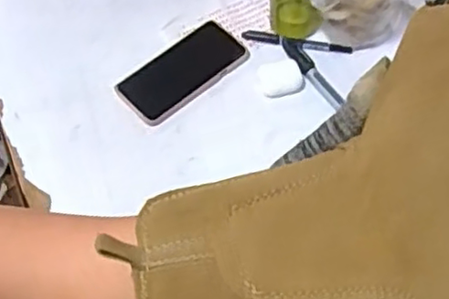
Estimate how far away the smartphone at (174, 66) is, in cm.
81.5
